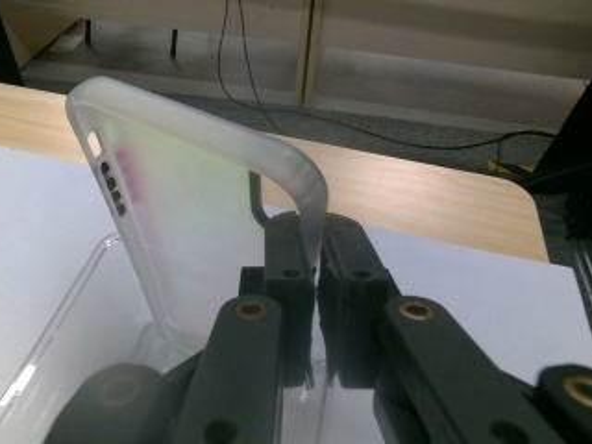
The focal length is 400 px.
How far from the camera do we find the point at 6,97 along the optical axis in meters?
0.367

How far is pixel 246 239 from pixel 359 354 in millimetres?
70

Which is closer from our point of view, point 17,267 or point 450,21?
point 17,267

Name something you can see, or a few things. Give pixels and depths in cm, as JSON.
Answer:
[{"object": "case", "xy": [197, 195], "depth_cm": 13.3}]

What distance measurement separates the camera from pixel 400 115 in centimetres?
157.8

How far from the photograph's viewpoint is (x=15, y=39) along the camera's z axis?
1.546m

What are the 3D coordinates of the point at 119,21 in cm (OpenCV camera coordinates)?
(-59.6, -67.7, 131.2)

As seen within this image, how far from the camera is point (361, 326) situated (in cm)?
8.0

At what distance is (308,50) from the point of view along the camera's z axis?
4.366 feet

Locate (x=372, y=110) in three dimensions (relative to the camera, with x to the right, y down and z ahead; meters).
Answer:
(0.296, -0.435, 1.580)

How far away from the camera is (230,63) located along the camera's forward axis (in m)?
1.695

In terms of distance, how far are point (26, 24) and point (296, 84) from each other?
1157 mm

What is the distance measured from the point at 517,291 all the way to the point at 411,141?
4.298ft

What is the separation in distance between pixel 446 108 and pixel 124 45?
1419mm

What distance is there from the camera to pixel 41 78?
1.563 meters

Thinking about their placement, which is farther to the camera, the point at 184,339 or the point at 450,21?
the point at 450,21

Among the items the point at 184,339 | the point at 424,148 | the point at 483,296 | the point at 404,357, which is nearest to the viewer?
the point at 404,357

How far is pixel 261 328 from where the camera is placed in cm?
6.6
